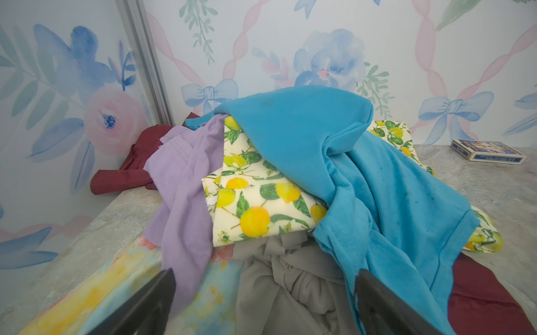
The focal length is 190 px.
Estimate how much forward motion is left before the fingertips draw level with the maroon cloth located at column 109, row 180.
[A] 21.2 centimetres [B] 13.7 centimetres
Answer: A
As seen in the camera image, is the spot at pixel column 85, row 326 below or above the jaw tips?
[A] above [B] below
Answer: B
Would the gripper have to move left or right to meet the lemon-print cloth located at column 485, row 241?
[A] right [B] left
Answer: A
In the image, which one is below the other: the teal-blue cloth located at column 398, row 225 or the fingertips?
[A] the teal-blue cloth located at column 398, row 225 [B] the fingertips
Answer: B
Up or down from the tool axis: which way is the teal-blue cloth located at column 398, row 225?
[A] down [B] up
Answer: A
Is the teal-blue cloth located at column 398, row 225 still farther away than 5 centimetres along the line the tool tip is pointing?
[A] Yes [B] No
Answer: A
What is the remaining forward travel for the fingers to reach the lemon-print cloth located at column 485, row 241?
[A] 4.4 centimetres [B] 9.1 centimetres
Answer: B
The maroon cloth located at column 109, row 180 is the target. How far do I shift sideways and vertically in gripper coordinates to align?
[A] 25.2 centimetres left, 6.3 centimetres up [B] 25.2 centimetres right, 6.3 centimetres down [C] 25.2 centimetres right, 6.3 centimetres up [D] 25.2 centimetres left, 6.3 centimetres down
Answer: D
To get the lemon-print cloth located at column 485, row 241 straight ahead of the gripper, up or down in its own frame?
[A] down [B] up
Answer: A
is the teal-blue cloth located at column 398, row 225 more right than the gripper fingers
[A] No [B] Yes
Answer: B
